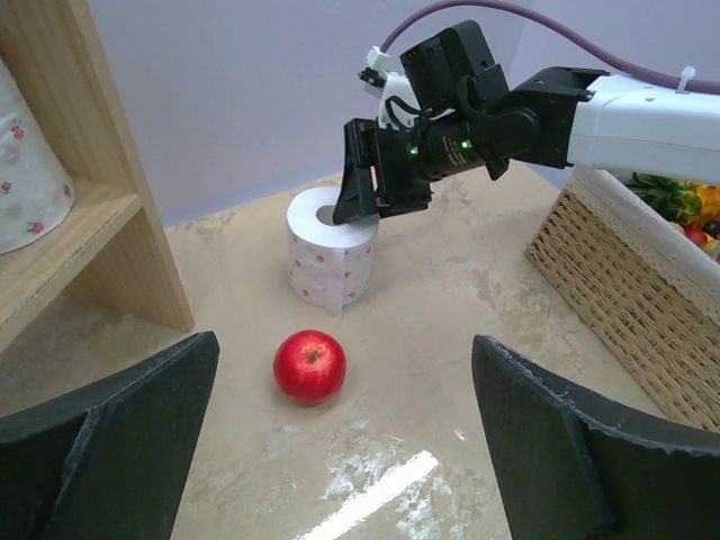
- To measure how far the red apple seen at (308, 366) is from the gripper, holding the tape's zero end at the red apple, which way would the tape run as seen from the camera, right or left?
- right
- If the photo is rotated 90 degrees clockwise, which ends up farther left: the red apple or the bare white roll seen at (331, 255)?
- the red apple
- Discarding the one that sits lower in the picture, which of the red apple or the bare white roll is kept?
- the bare white roll
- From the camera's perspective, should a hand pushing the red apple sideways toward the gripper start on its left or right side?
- left
